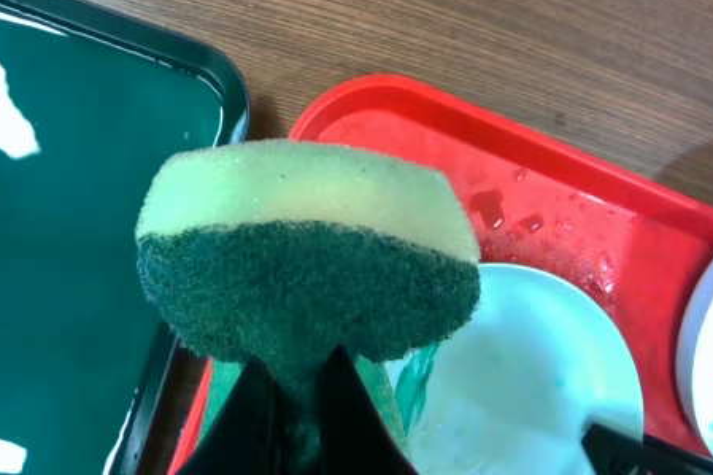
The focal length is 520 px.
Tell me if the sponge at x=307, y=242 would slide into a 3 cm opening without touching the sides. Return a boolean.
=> False
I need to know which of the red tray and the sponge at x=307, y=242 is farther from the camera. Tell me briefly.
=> The red tray, by depth.
